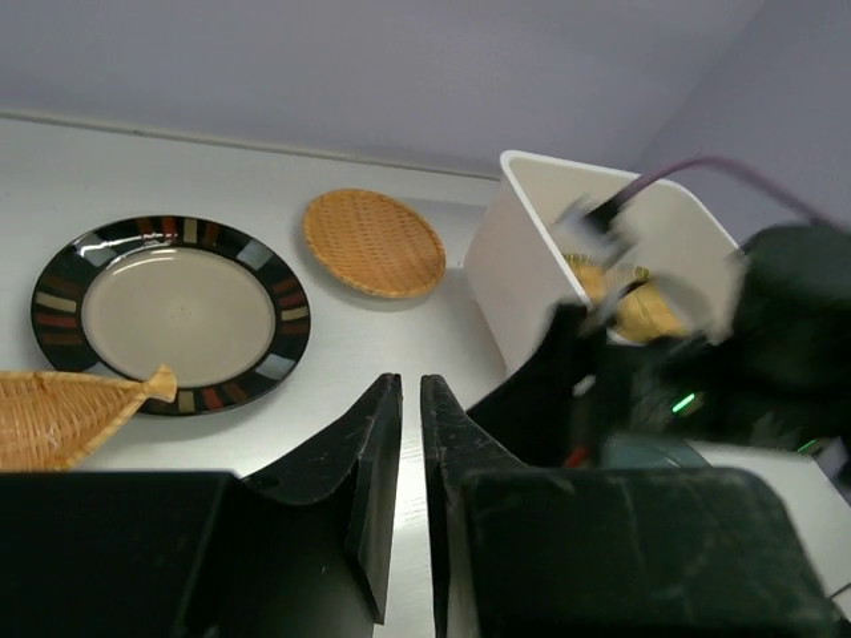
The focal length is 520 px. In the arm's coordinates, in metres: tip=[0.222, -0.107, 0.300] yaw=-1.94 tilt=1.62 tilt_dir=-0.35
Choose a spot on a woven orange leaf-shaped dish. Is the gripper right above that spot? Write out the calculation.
Woven orange leaf-shaped dish: at (60, 411)
Going straight down, the gripper lands at: (257, 616)
Error right in the image ≈ -0.163 m
Error up in the image ≈ 0.109 m
Image right, in the arm's axes = (cos(yaw), sin(yaw)) = (cos(-1.94), sin(-1.94)) = (-0.361, -0.933)
Image up, in the arm's axes = (-sin(yaw), cos(yaw)) = (0.933, -0.361)
Move = error right × image right + error up × image up = -0.163 × (-0.361, -0.933) + 0.109 × (0.933, -0.361) = (0.161, 0.113) m
Goal = tip + move = (0.222, -0.107) + (0.161, 0.113) = (0.383, 0.006) m
Length of the move = √(0.161² + 0.113²) = 0.197 m
Lined up (within 0.02 m)? 0.197 ≥ 0.02, so no
